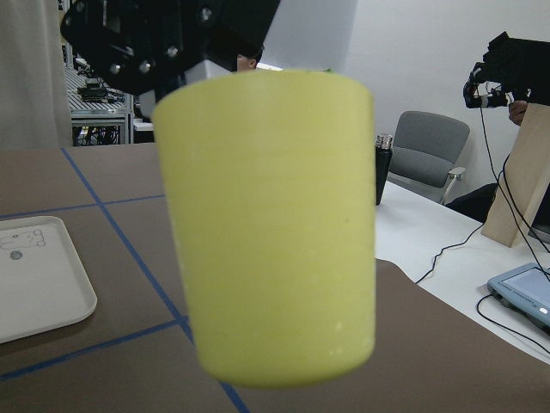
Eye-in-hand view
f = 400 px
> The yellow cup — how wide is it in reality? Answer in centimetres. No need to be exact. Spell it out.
seven centimetres
